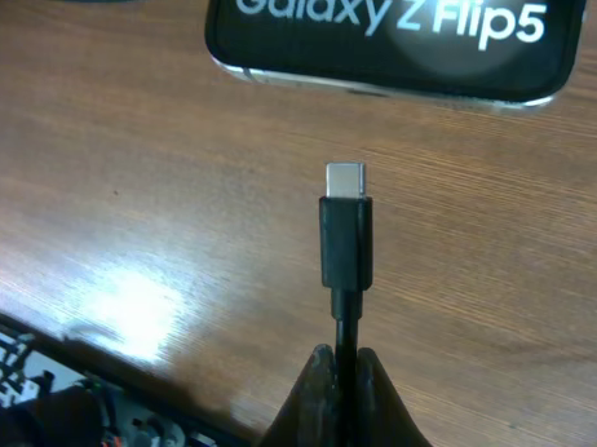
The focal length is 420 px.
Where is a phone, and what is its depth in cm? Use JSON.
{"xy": [452, 40], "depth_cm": 7.6}
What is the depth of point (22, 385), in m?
0.384
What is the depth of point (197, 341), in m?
0.370
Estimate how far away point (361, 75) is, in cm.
7.9
